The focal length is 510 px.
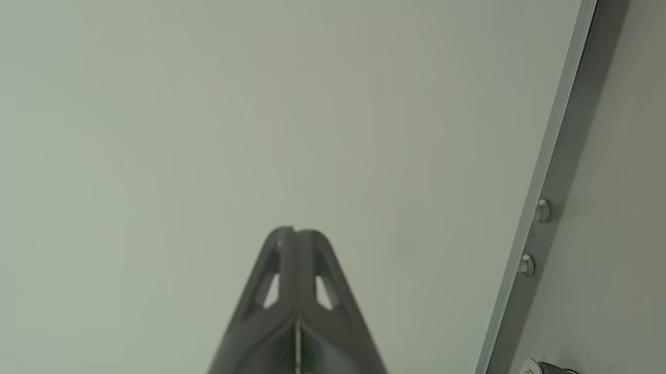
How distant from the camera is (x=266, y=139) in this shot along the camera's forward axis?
0.658 m

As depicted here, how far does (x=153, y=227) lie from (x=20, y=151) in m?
0.194

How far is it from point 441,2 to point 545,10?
5.13 inches

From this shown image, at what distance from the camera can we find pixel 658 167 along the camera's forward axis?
632 mm

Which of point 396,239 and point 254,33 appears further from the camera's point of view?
point 396,239

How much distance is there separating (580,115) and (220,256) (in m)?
0.558

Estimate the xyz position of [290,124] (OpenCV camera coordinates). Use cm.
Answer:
(-5.6, -8.1, 65.4)

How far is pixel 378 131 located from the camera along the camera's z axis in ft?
2.222

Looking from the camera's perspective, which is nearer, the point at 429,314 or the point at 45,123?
the point at 45,123

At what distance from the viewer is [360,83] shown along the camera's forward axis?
2.114ft

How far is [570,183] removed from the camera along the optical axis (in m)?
0.791

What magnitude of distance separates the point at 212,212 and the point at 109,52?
0.247 metres

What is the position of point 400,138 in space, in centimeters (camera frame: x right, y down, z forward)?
(8.8, -6.4, 68.6)

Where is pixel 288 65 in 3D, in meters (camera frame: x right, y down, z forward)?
(-0.055, -0.148, 0.619)

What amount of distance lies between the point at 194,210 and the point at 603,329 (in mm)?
583

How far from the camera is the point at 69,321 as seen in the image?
720 mm

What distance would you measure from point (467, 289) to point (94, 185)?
0.581m

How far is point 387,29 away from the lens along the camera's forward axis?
61.9cm

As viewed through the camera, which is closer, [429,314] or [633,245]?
[633,245]

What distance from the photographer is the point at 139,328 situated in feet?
2.458

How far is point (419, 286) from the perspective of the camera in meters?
0.806
